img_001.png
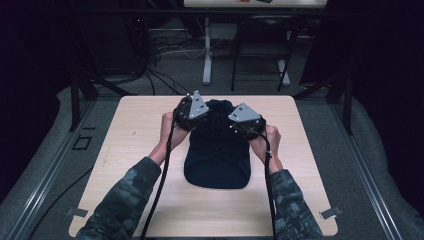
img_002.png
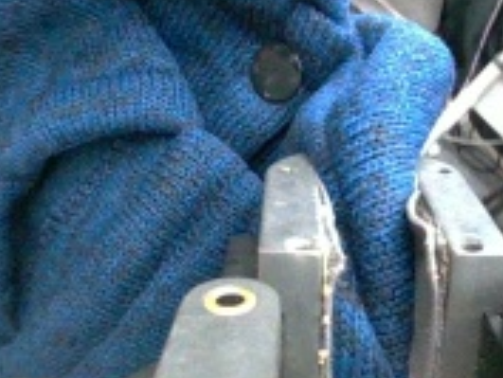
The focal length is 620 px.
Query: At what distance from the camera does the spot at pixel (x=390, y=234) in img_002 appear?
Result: 8.5 cm
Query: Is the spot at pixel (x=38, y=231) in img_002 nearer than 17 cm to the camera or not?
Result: Yes
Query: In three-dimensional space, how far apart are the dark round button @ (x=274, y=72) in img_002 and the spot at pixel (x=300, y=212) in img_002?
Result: 6.1 cm
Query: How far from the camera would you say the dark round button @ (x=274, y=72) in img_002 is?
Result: 13.4 cm
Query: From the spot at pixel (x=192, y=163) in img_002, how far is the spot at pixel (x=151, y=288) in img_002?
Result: 2.2 cm
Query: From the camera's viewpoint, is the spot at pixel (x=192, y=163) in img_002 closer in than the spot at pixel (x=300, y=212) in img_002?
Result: No
